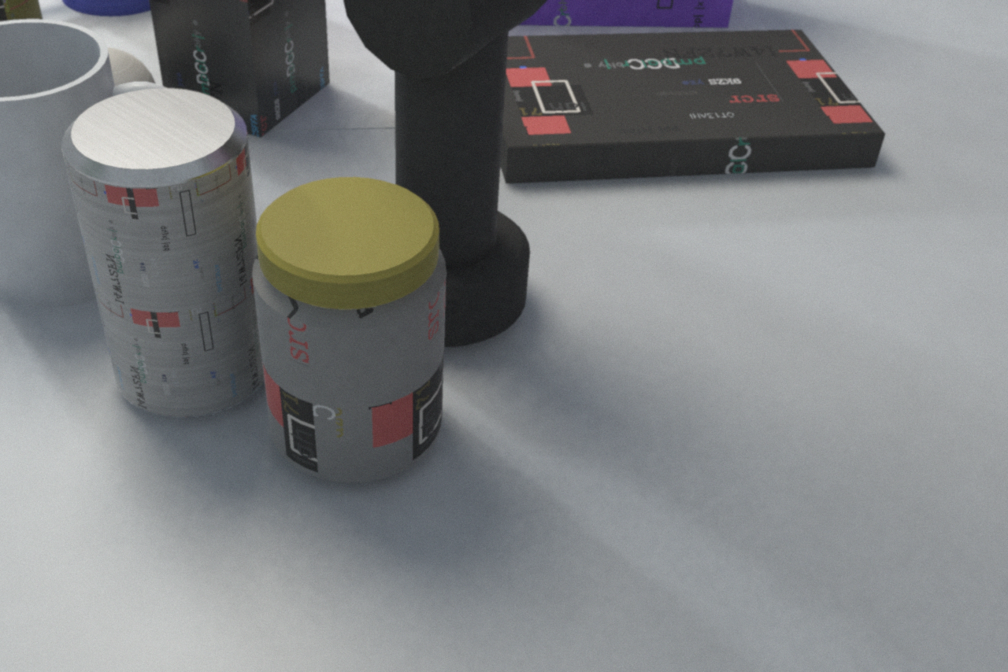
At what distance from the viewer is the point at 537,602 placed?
40.8cm

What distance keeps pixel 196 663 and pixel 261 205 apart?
0.907 feet

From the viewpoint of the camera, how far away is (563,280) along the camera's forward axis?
555mm

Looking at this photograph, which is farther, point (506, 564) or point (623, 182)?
point (623, 182)

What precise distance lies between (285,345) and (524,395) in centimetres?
12.7

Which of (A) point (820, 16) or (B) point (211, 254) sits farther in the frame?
(A) point (820, 16)

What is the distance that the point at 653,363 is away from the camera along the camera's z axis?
511 mm

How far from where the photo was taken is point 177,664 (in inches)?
14.99

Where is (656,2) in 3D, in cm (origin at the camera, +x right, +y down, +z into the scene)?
(10.4, -22.8, 76.6)

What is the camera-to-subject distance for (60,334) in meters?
0.504

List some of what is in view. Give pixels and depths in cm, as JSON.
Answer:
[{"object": "can", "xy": [170, 246], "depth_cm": 40.8}]

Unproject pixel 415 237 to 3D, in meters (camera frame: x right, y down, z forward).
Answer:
(-0.031, -0.035, 0.397)

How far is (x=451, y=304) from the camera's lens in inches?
19.34

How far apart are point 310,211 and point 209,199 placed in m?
0.037

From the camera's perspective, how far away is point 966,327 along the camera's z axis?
54.4 cm

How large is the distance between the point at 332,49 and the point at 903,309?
394mm

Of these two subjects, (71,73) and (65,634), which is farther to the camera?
(71,73)

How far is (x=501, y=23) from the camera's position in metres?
0.424
